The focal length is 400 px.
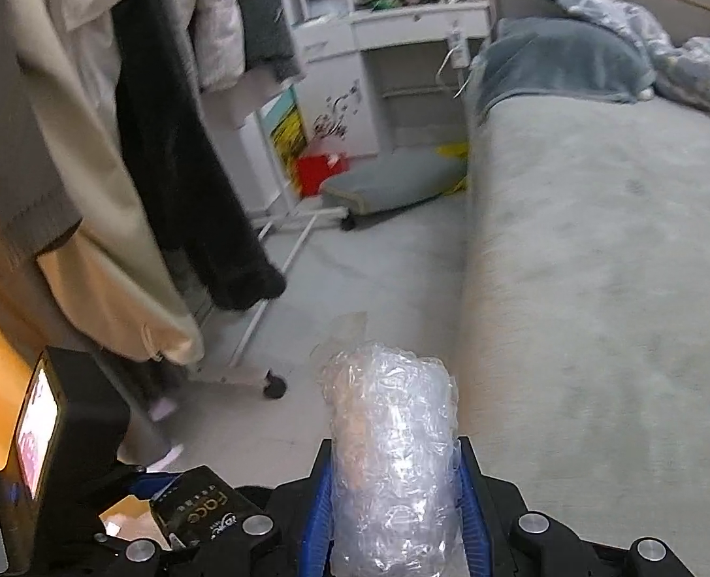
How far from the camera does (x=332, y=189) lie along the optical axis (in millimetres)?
1296

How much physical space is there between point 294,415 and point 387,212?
788 millimetres

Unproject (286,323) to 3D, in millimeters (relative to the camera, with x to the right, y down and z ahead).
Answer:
(-172, 84, 992)

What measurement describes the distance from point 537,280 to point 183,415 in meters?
0.819

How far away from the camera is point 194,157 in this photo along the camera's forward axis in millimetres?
460

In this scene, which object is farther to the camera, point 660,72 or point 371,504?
point 660,72

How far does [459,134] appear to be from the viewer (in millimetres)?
1629

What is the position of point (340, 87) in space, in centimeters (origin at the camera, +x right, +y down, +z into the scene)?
(-7.1, -78.9, 143.0)

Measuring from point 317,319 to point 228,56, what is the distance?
676 millimetres

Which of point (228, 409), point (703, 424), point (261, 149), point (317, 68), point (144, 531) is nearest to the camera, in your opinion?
point (703, 424)

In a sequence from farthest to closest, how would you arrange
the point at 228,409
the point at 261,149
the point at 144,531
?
the point at 261,149
the point at 228,409
the point at 144,531

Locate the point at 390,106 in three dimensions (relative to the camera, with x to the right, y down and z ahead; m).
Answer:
(0.142, -0.822, 1.666)

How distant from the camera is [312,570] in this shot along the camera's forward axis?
0.206 ft

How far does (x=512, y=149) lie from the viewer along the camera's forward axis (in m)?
0.493

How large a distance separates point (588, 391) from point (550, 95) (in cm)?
73.0

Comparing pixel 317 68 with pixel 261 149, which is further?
pixel 317 68

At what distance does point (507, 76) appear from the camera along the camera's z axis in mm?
761

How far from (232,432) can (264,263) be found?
0.404 meters

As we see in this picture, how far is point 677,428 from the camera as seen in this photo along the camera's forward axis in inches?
5.62

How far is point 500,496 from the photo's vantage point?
7.7cm

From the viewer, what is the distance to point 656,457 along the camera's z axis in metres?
0.136

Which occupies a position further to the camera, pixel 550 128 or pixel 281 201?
pixel 281 201

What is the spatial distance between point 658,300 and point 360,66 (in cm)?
144.4
